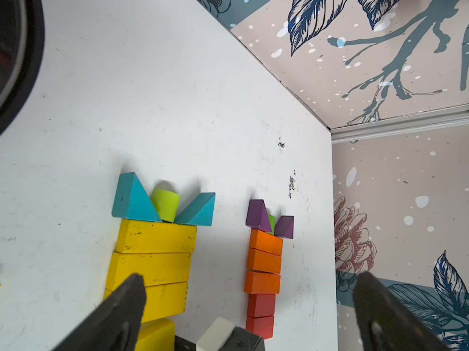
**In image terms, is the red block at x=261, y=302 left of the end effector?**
nope

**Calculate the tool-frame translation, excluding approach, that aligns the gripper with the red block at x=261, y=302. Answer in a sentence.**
The alignment correction needed for the red block at x=261, y=302 in the gripper's own frame is 0.021 m to the right and 0.307 m down.

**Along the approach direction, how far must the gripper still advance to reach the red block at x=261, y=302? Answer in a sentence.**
Ignoring sideways offset, the red block at x=261, y=302 is ahead of the fingertips along the gripper's pointing direction by 0.184 m.

